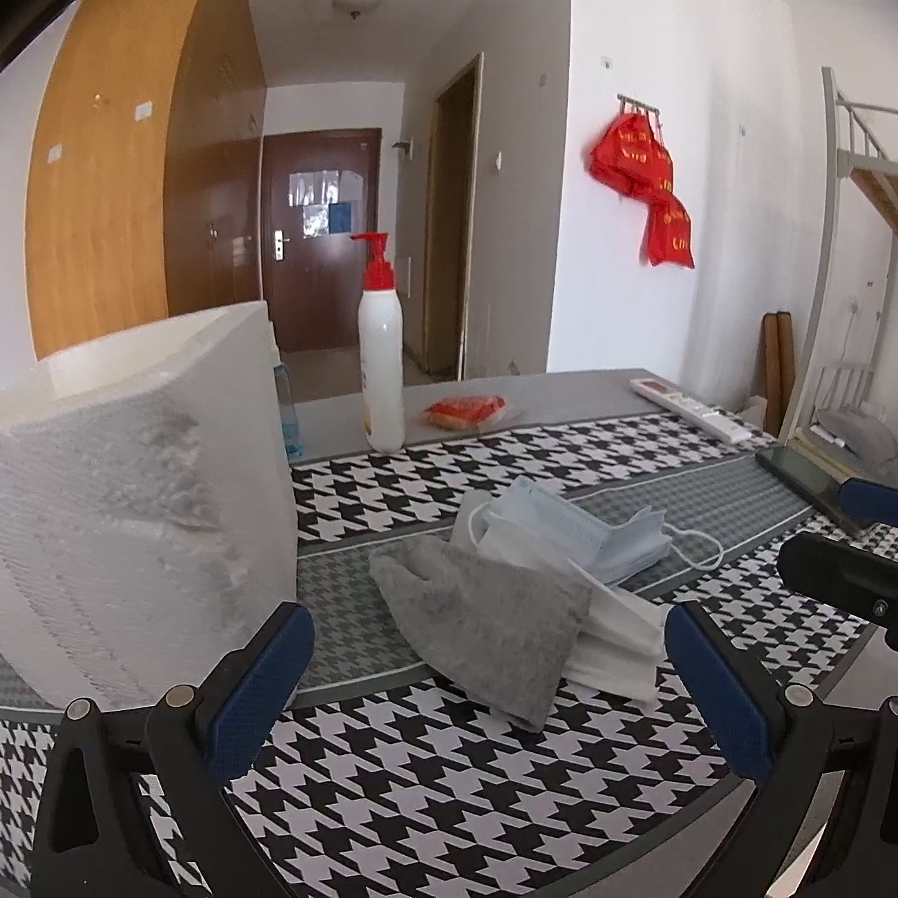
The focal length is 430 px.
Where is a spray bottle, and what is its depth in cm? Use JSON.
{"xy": [379, 310], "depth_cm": 32.7}
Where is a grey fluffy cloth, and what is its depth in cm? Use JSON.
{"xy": [498, 628], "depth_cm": 20.3}
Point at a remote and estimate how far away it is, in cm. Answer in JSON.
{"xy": [713, 422], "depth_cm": 46.3}
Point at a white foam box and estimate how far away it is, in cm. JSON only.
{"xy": [137, 522], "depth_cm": 9.7}
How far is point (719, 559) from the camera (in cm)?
27.3
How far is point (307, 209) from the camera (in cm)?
281.7
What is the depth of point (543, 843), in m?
0.12
